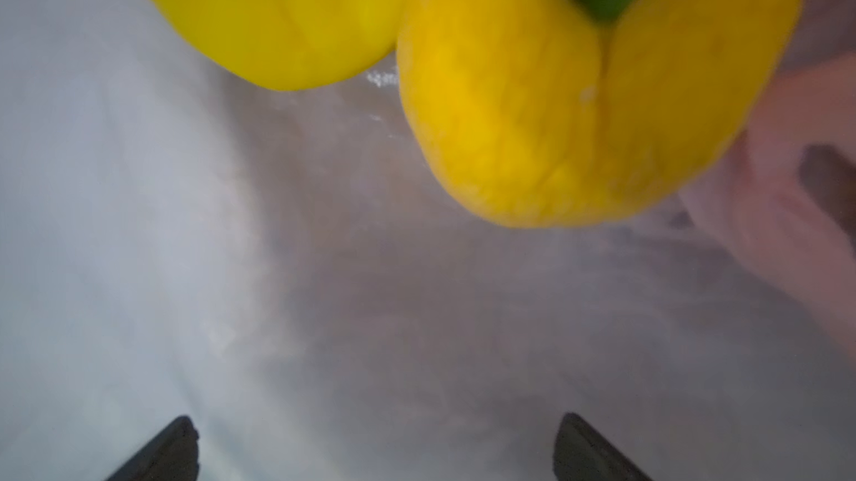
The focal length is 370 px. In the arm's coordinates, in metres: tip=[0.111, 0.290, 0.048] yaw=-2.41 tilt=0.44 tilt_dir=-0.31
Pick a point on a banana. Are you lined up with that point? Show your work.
Banana: at (256, 1)
Where the gripper would land: (396, 370)
Offset right in the picture ≈ -0.023 m
Offset up in the picture ≈ 0.096 m
Picture right, in the arm's axes = (cos(yaw), sin(yaw)) = (cos(-2.41), sin(-2.41)) = (-0.744, -0.668)
Picture up, in the arm's axes = (-sin(yaw), cos(yaw)) = (0.668, -0.744)
Move = offset right * picture right + offset up * picture up = -0.023 * (-0.744, -0.668) + 0.096 * (0.668, -0.744) = (0.081, -0.056) m
Goal = tip + move = (0.111, 0.290) + (0.081, -0.056) = (0.192, 0.234) m
Length of the move = sqrt(0.081^2 + (-0.056)^2) = 0.098 m
Lined up (within 0.02 m)? 0.098 >= 0.02, so no
